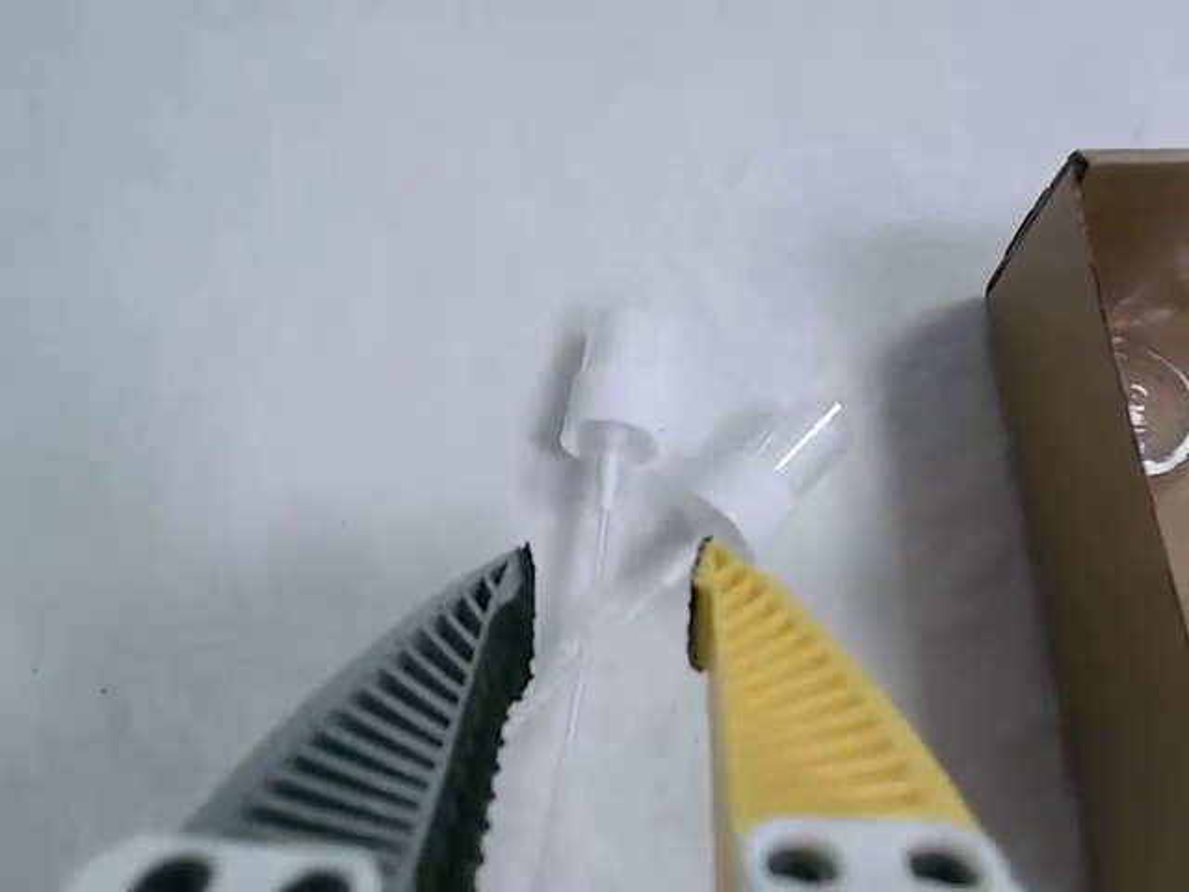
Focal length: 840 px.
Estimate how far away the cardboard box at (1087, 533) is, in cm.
20.4
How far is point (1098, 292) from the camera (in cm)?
19.4
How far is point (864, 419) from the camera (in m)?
0.255
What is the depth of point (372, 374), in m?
0.271
